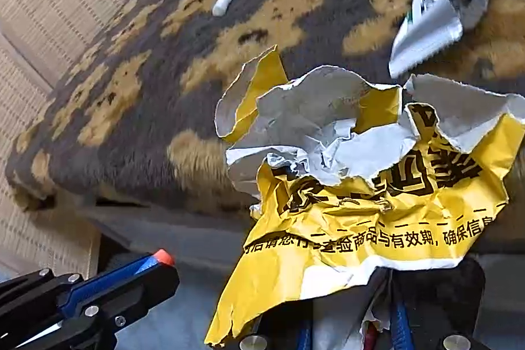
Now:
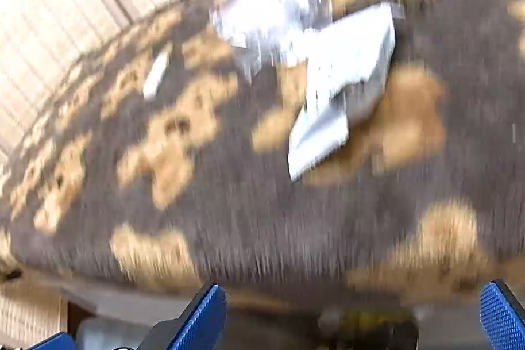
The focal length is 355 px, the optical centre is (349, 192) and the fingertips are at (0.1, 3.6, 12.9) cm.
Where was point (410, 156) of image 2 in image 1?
[521, 70]
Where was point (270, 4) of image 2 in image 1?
out of view
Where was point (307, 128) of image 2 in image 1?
[413, 27]
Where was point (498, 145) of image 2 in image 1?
out of view
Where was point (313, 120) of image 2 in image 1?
[421, 19]
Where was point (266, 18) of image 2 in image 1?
out of view
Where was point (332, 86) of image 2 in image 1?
out of view
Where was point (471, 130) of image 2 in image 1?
out of view
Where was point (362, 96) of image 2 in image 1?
[470, 9]
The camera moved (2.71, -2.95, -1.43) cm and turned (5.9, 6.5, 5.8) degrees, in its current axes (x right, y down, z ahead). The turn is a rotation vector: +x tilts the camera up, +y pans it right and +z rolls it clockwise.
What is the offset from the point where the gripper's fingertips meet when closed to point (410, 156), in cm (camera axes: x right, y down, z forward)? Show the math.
In image 1: (521, 70)
Lens distortion: too large to triangulate
Depth by eye ≈ 16.8 cm
Right of the camera = (x - centre x) · depth / focal length = (410 - 349) · 16.8 / 355 = 2.9 cm
Down from the camera = (y - centre y) · depth / focal length = (156 - 192) · 16.8 / 355 = -1.7 cm
From the fingertips = (right, down, depth) - fingertips = (2.9, -1.7, 16.8) - (0.1, 3.6, 12.9) = (2.8, -5.3, 3.9) cm
Between the fingers? no
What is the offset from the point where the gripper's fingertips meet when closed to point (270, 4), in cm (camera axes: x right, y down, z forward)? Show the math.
In image 1: out of view, so can't triangulate
Depth by eye ≈ 24.3 cm
Right of the camera ≈ -6.1 cm
Down from the camera ≈ -14.6 cm
From the fingertips = (right, down, depth) - fingertips = (-6.1, -14.6, 24.3) - (0.1, 3.6, 12.9) = (-6.2, -18.2, 11.4) cm
Between the fingers? no
